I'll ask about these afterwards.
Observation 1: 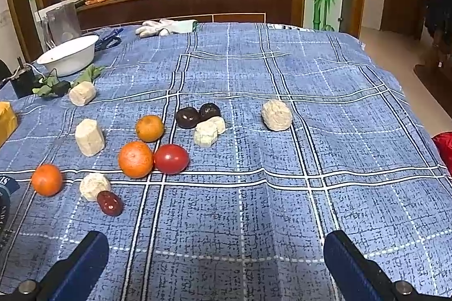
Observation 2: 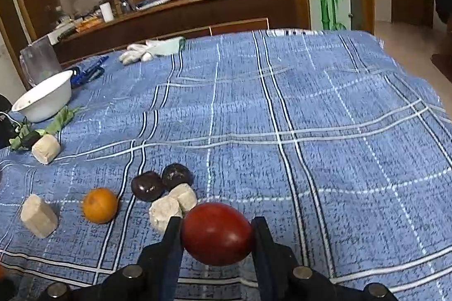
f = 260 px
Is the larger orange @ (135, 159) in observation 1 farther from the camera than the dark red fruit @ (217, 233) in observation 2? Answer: yes
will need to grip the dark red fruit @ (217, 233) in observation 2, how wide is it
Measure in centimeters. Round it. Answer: 3 cm
